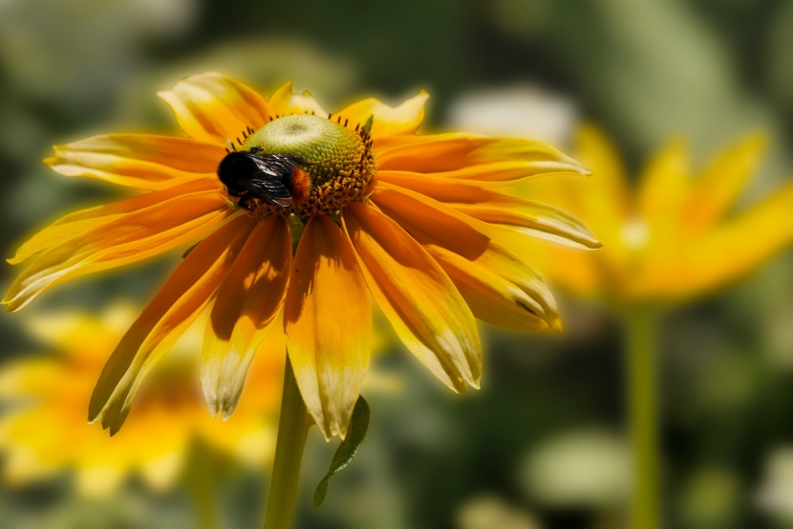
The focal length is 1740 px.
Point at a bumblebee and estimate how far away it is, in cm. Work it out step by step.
Location: (264, 177)
Edges: (218, 170), (308, 184)
Apparent size = sqrt((308 - 218)^2 + (184 - 170)^2) = 91 px
True size ≈ 1.5 cm
Depth = focal length * true size / apparent size = 1740 * 1.5 / 91 = 28.7 cm
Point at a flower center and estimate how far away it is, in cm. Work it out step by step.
Location: (309, 165)
Edges: (221, 175), (372, 156)
Apparent size = sqrt((372 - 221)^2 + (175 - 156)^2) = 152 px
True size ≈ 2.6 cm
Depth = focal length * true size / apparent size = 1740 * 2.6 / 152 = 29.8 cm
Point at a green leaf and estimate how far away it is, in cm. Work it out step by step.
Location: (346, 448)
Edges: (314, 508), (368, 405)
Apparent size = sqrt((368 - 314)^2 + (508 - 405)^2) = 116 px
True size ≈ 1.8 cm
Depth = focal length * true size / apparent size = 1740 * 1.8 / 116 = 27.0 cm
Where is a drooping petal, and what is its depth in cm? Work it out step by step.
Location: (328, 324)
Edges: (322, 215), (332, 435)
Apparent size = sqrt((332 - 322)^2 + (435 - 215)^2) = 220 px
True size ≈ 3.5 cm
Depth = focal length * true size / apparent size = 1740 * 3.5 / 220 = 27.7 cm
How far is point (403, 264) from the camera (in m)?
0.286
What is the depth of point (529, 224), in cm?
29.3
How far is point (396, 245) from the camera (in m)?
0.288
